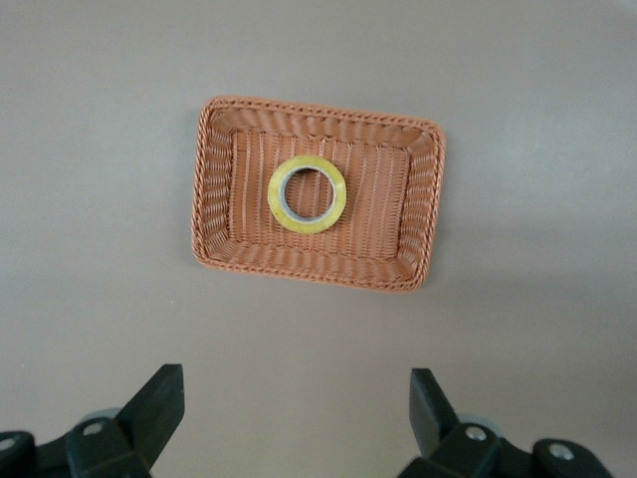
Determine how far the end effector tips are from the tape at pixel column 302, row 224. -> About 40.4 centimetres.
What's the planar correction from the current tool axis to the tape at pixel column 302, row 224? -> Left: 1.9 centimetres; up: 5.4 centimetres.
